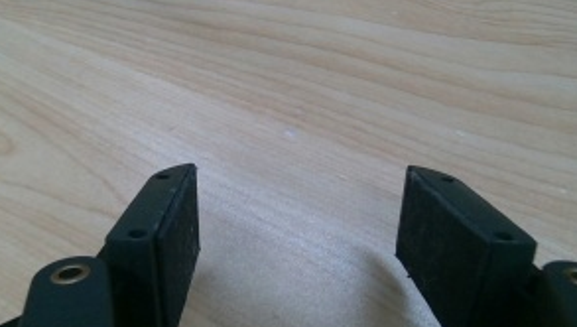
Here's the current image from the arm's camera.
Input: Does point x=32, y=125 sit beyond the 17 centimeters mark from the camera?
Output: No.
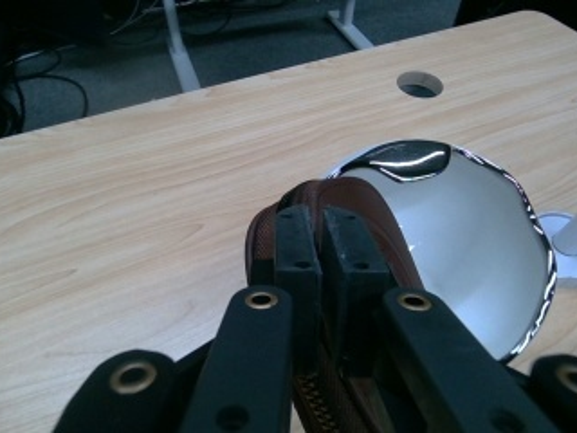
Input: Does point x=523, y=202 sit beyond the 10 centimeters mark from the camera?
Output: Yes.
